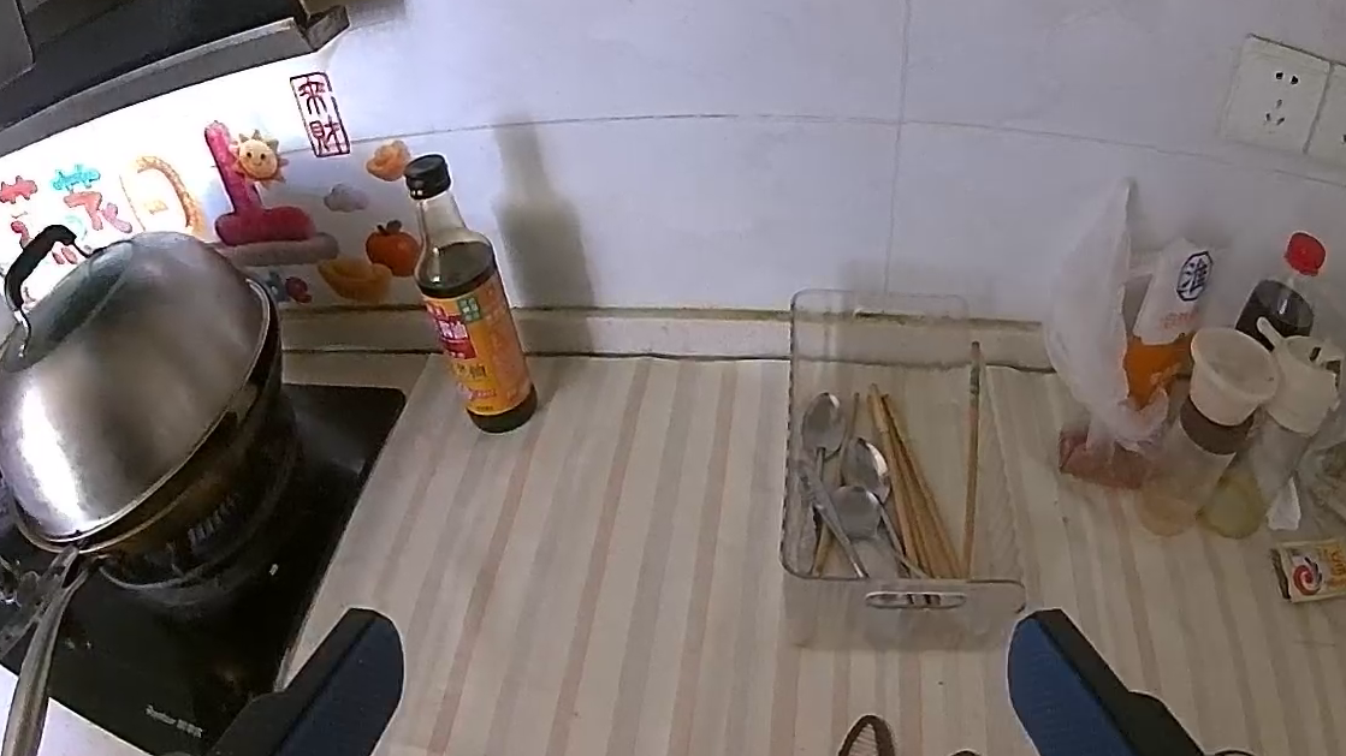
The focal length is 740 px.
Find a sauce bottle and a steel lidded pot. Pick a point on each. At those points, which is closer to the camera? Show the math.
Sauce bottle: pixel (467, 303), depth: about 52.3 cm
Steel lidded pot: pixel (131, 388), depth: about 40.1 cm
Depths: 40.1 < 52.3
Closer: steel lidded pot
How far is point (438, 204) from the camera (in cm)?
48.9
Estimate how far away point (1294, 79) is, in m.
0.39
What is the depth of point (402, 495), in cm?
58.1
